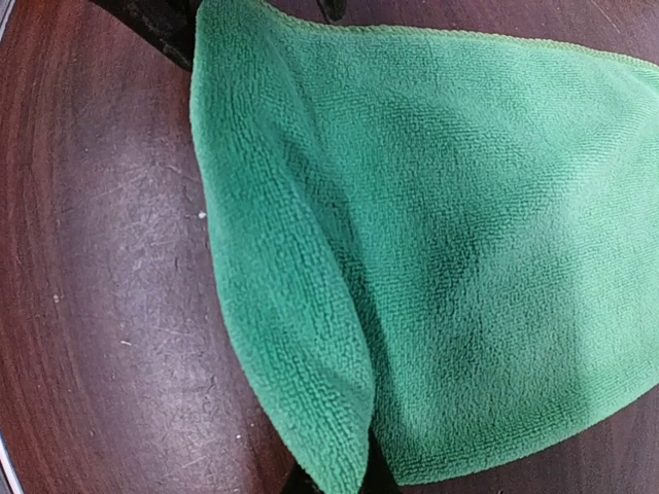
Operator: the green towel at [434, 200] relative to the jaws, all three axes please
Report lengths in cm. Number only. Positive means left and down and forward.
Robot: [-2.7, -6.0, 3.2]
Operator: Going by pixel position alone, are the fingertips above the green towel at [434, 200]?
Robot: no
